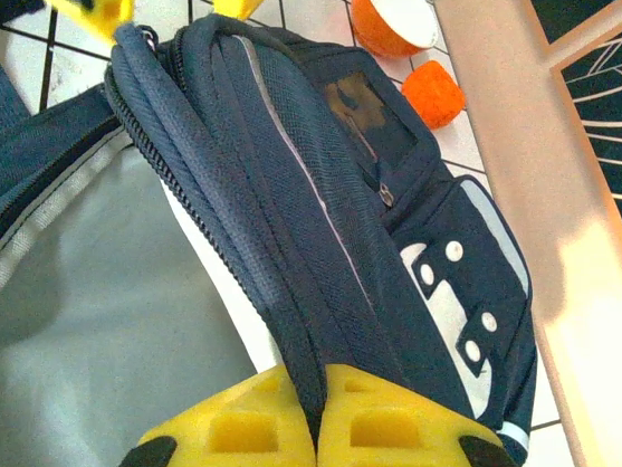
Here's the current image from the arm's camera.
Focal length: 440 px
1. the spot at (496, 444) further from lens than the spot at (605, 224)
no
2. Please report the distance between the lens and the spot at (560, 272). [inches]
20.8 in
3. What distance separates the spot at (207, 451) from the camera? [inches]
2.4 in
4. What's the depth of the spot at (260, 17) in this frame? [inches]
16.8 in
